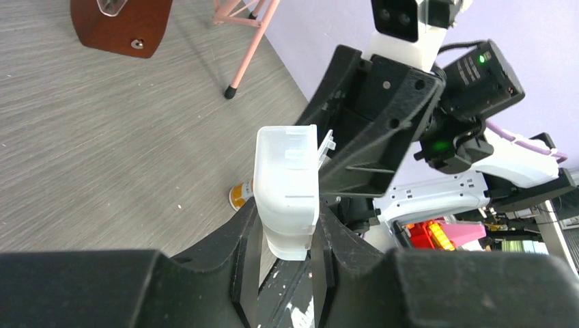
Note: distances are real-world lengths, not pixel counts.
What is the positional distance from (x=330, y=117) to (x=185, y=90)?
0.367 m

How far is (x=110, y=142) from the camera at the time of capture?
402 mm

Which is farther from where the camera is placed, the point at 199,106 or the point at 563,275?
the point at 199,106

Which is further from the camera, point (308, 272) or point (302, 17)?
point (302, 17)

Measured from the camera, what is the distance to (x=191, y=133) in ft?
1.663

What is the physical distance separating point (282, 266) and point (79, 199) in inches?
13.56

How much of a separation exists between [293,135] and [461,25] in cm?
70.1

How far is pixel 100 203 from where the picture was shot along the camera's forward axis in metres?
0.365

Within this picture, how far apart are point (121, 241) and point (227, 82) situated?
1.238ft

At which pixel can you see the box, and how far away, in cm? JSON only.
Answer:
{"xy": [287, 179], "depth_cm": 10.4}

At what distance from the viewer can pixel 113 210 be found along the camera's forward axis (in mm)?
375

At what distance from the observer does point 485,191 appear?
1.645 feet

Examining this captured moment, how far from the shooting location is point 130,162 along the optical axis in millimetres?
412

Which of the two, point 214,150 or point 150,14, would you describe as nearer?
point 150,14

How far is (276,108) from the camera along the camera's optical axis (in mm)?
718

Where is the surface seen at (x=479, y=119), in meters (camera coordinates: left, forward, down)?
(-0.187, 0.287, -0.045)

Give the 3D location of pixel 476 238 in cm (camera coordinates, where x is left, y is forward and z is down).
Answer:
(-65.5, 102.5, 25.7)

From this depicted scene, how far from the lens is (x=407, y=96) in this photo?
0.209 metres
